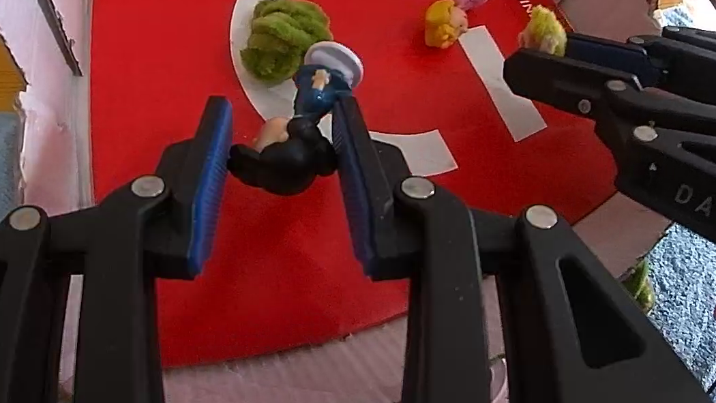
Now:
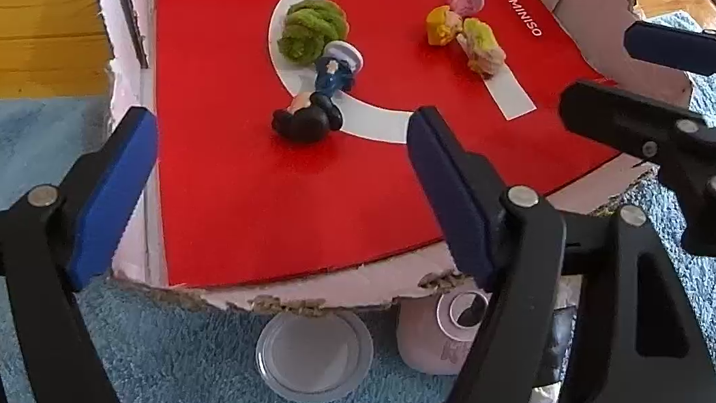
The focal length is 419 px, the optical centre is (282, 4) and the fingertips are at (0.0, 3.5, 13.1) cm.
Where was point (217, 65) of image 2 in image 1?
[166, 73]
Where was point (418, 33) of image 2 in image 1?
[411, 30]
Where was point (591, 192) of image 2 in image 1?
[611, 244]
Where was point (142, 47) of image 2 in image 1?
[72, 52]
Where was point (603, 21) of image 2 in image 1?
[616, 21]
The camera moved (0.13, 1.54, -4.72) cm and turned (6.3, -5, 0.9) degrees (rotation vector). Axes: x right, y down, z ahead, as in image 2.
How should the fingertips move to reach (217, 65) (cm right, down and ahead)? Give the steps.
In image 1: (166, 73)
Lens distortion: small
With the camera's turn undone = (166, 73) rotated by (-6.3, 5, -0.9) degrees = (204, 121)
Parallax in y = 121 - 65 = 56 px
Pixels from centre = 121 - 4 = 117 px
Depth = (focal length * move down - pixels from centre * move ahead) / parallax = (419 * 1.54 - 117 * (-4.72)) / 56 = (645.26 - (-552.24)) / 56 = 1197.5 / 56 = 21.4 cm
Right of the camera = (x - centre x) * depth / focal length = (217 - 282) * 21.4 / 419 = -3.3 cm
Down from the camera = (y - centre y) * depth / focal length = (65 - 4) * 21.4 / 419 = 3.1 cm
From the fingertips = (right, down, depth) - fingertips = (-3.3, 3.1, 21.4) - (0.0, 3.5, 13.1) = (-3.3, -0.4, 8.3) cm
Between the fingers? no
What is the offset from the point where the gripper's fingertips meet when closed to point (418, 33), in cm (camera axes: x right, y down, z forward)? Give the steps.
In image 1: (411, 30)
Lens distortion: small
With the camera's turn undone = (411, 30) rotated by (-6.3, 5, -0.9) degrees = (455, 76)
Parallax in y = 76 - 33 = 43 px
Pixels from centre = 76 - 4 = 72 px
Depth = (focal length * move down - pixels from centre * move ahead) / parallax = (419 * 1.54 - 72 * (-4.72)) / 43 = (645.26 - (-339.84)) / 43 = 985.1 / 43 = 22.9 cm
Right of the camera ≈ 7.7 cm
Down from the camera ≈ 1.7 cm
From the fingertips = (right, down, depth) - fingertips = (7.7, 1.7, 22.9) - (0.0, 3.5, 13.1) = (7.7, -1.8, 9.8) cm
Between the fingers? no
